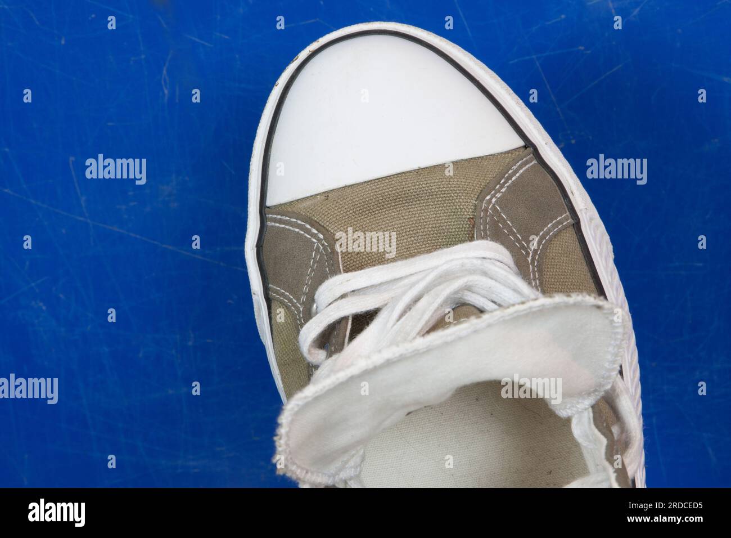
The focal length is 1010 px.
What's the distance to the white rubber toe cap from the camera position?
About 0.308 m
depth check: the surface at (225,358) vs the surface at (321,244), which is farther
The surface at (225,358)
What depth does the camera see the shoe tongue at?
About 0.238 m
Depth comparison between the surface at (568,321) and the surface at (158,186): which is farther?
The surface at (158,186)
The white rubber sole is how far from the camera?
About 0.319 m
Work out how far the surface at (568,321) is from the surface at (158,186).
About 0.166 m
